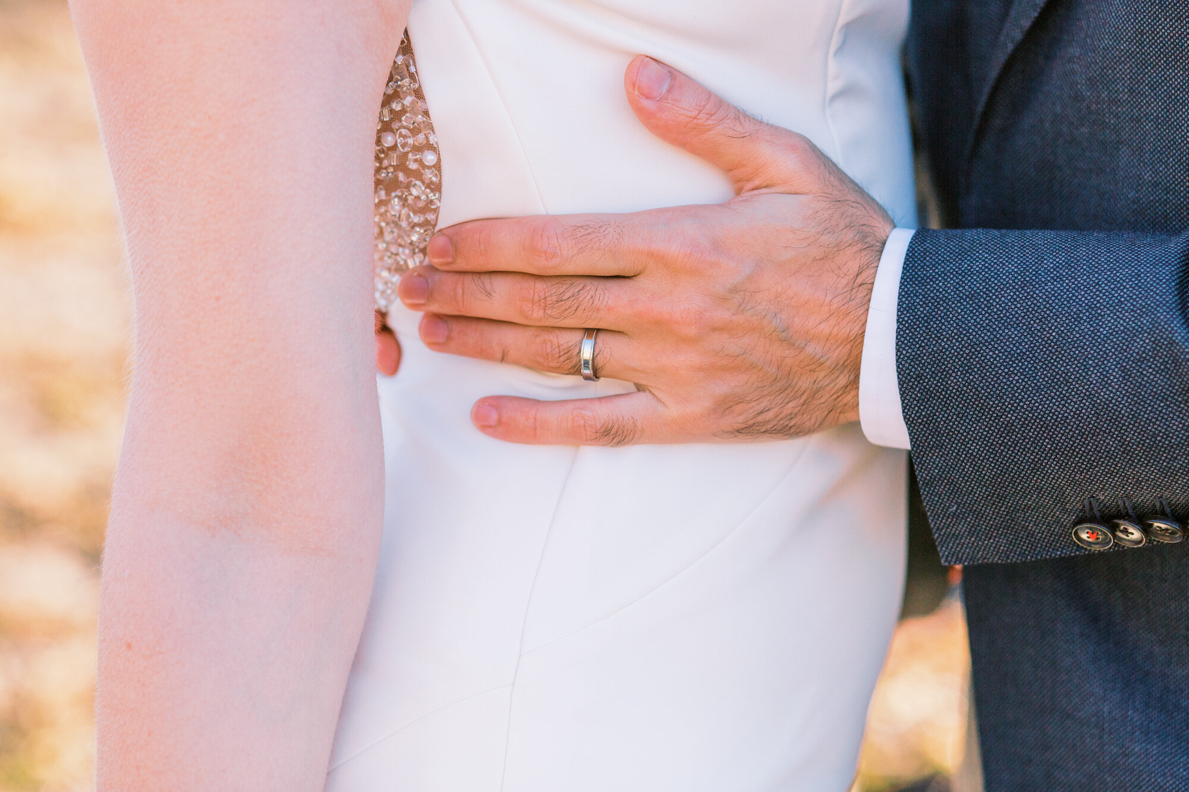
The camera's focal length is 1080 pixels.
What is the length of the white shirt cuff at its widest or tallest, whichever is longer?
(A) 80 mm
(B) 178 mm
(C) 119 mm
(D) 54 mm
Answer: (A)
